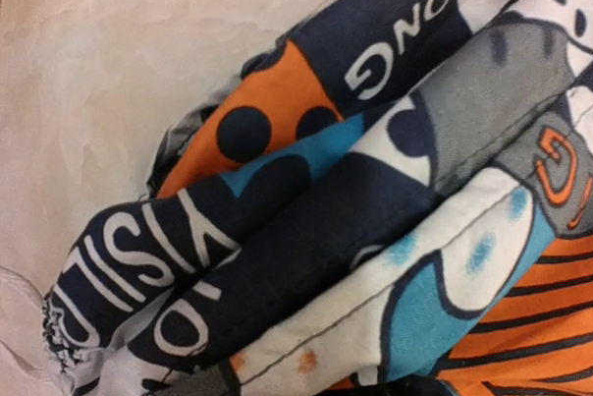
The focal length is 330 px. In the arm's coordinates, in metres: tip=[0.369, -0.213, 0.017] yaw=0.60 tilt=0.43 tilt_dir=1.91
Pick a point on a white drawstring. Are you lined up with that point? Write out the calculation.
White drawstring: at (26, 289)
Going straight down, the gripper lands at: (312, 369)
Error right in the picture ≈ -0.114 m
Error up in the picture ≈ 0.016 m
Picture right, in the arm's axes = (cos(yaw), sin(yaw)) = (cos(0.60), sin(0.60)) = (0.825, 0.565)
Picture up, in the arm's axes = (-sin(yaw), cos(yaw)) = (-0.565, 0.825)
Move = error right * picture right + error up * picture up = -0.114 * (0.825, 0.565) + 0.016 * (-0.565, 0.825) = (-0.103, -0.051) m
New position = tip + move = (0.369, -0.213) + (-0.103, -0.051) = (0.266, -0.264) m
Length of the move = sqrt((-0.103)^2 + (-0.051)^2) = 0.115 m
Lined up (within 0.02 m)? 0.115 >= 0.02, so no
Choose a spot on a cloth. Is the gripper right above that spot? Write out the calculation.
Cloth: at (363, 201)
Going straight down, the gripper lands at: (312, 369)
Error right in the picture ≈ 0.008 m
Error up in the picture ≈ 0.052 m
Picture right, in the arm's axes = (cos(yaw), sin(yaw)) = (cos(0.60), sin(0.60)) = (0.825, 0.565)
Picture up, in the arm's axes = (-sin(yaw), cos(yaw)) = (-0.565, 0.825)
Move = error right * picture right + error up * picture up = 0.008 * (0.825, 0.565) + 0.052 * (-0.565, 0.825) = (-0.023, 0.047) m
New position = tip + move = (0.369, -0.213) + (-0.023, 0.047) = (0.346, -0.166) m
Length of the move = sqrt((-0.023)^2 + 0.047^2) = 0.052 m
Lined up (within 0.02 m)? 0.052 >= 0.02, so no
